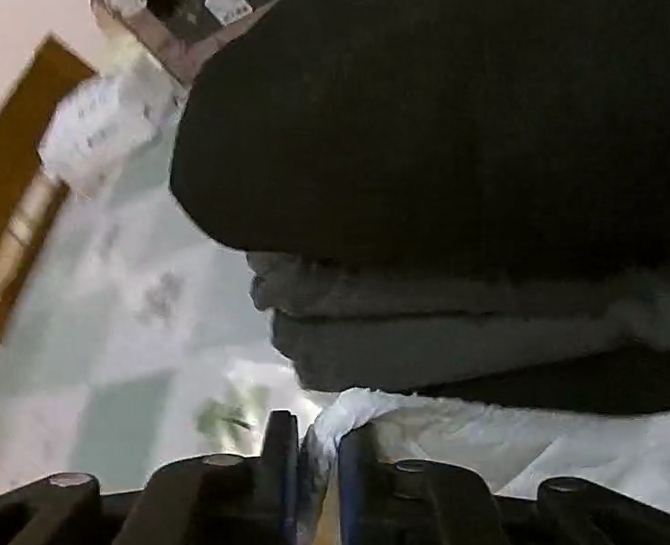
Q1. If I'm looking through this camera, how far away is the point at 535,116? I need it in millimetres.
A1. 168 mm

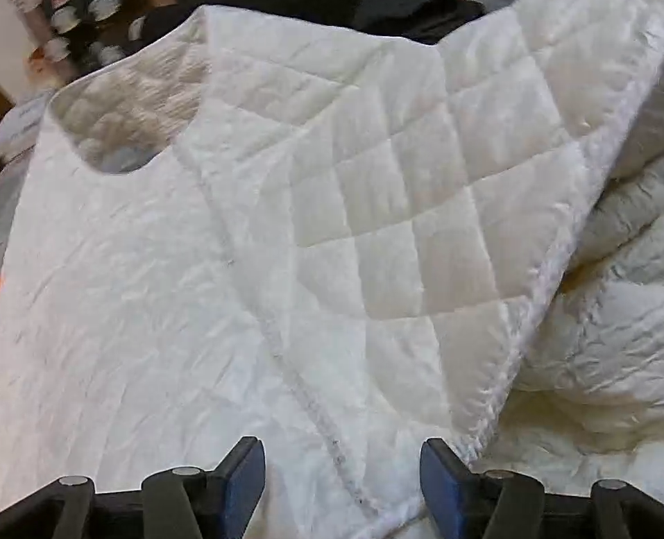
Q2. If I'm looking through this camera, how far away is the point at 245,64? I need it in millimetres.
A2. 353 mm

